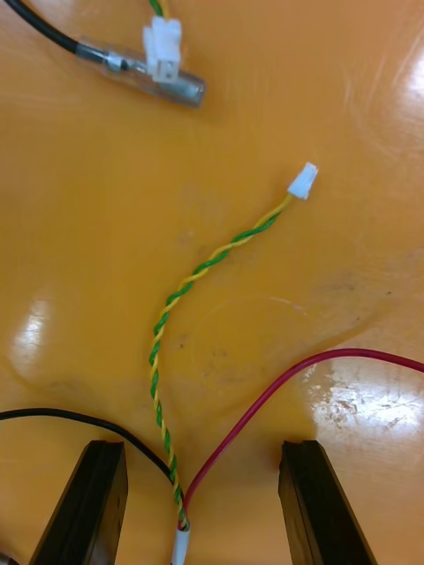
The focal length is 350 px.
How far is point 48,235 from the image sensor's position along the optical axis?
0.075m

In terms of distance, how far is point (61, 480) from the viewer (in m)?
0.109

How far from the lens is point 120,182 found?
70 mm

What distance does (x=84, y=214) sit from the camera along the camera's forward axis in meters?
0.073

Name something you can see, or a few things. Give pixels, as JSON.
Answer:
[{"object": "red cable", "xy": [280, 382]}]

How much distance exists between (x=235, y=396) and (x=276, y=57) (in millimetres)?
78

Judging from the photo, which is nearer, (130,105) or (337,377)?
(130,105)

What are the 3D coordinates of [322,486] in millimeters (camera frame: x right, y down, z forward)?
(29, 49, 83)

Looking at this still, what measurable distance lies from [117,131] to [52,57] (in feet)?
0.053

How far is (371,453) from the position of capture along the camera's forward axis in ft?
0.336

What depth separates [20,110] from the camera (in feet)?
0.213

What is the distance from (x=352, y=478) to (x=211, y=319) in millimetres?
72

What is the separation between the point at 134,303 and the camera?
0.082 m

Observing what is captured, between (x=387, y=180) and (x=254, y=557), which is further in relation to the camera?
(x=254, y=557)

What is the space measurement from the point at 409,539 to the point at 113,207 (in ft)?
0.480

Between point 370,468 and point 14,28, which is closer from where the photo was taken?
point 14,28

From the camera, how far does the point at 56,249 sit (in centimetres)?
7.7

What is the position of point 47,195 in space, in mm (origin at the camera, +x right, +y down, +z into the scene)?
(-32, -18, 72)
